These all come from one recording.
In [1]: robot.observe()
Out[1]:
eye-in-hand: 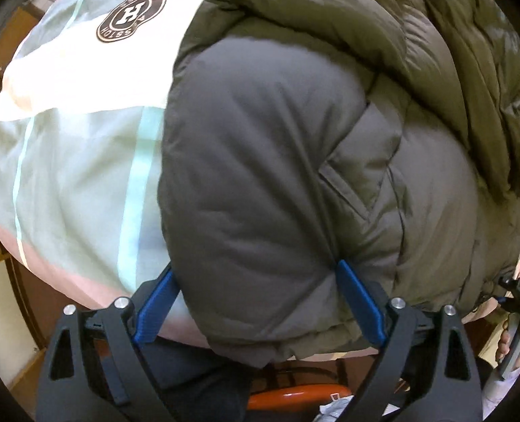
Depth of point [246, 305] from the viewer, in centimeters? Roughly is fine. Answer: 9cm.
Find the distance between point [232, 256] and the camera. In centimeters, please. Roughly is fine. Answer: The camera is 8cm from point [232, 256].
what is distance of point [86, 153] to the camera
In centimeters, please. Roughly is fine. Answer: That's 12cm.
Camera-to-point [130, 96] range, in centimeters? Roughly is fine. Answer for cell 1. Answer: 12cm or so.
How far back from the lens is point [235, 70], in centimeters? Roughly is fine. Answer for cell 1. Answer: Roughly 7cm.
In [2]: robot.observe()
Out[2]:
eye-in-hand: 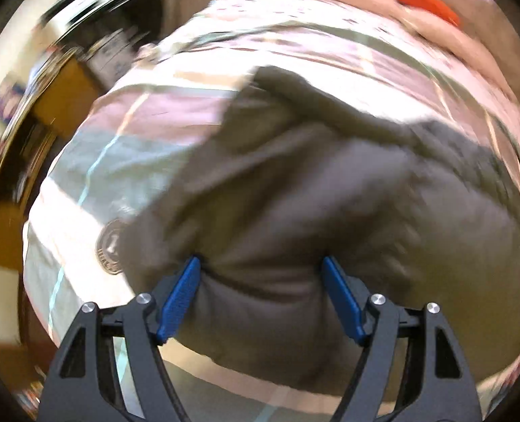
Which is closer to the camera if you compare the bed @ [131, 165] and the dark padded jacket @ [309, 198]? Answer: The dark padded jacket is closest.
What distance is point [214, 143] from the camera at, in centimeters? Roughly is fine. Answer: Point [214, 143] sits about 13cm away.
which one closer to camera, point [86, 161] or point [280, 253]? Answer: That would be point [280, 253].
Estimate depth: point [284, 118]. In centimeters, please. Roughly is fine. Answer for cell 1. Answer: I'd estimate 7cm.
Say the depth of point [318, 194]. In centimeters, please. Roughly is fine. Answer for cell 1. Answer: Depth: 8cm.
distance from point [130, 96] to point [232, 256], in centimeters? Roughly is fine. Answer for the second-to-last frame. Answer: About 14cm.
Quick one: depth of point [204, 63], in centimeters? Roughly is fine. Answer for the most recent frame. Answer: Estimated at 32cm.
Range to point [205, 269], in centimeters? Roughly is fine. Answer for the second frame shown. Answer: Its depth is about 12cm.
